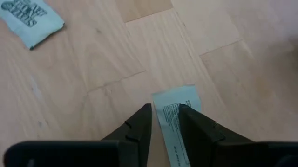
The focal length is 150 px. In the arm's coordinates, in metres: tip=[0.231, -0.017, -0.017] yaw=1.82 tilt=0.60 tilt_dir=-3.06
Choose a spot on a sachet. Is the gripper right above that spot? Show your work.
Sachet: at (170, 111)
Spot straight below the gripper: (164, 109)
Gap right in the image ≈ 0.004 m
Gap up in the image ≈ -0.001 m
Image right, in the arm's axes = (cos(yaw), sin(yaw)) = (cos(1.82), sin(1.82)) = (-0.247, 0.969)
Image up, in the arm's axes = (-sin(yaw), cos(yaw)) = (-0.969, -0.247)
Move = gap right * image right + gap up * image up = 0.004 * (-0.247, 0.969) + (-0.001) * (-0.969, -0.247) = (0.000, 0.004) m
New position = tip + move = (0.231, -0.017) + (0.000, 0.004) = (0.231, -0.013) m
Distance to move = sqrt(0.000^2 + 0.004^2) = 0.004 m
Lined up (within 0.02 m)? 0.004 < 0.02, so yes
